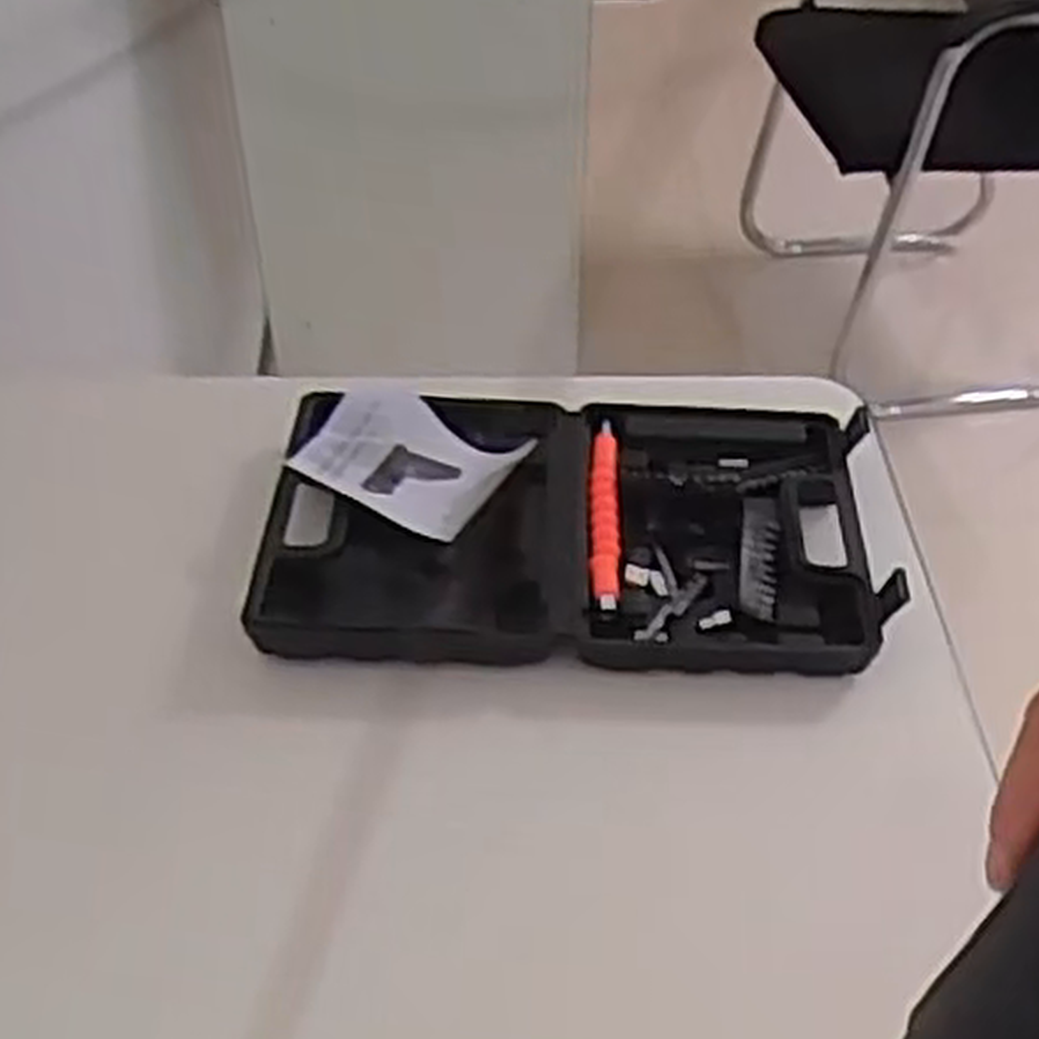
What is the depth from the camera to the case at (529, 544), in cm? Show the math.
Edge pixels: (253, 565), (908, 581)
True span across the view ≈ 38.3 cm
Apparent span = sqrt((908 - 253)^2 + (581 - 565)^2) = 655 px
Focal length ≈ 1330 px
Distance = focal length * true span / apparent span = 1330 * 38.3 / 655 = 77.8 cm
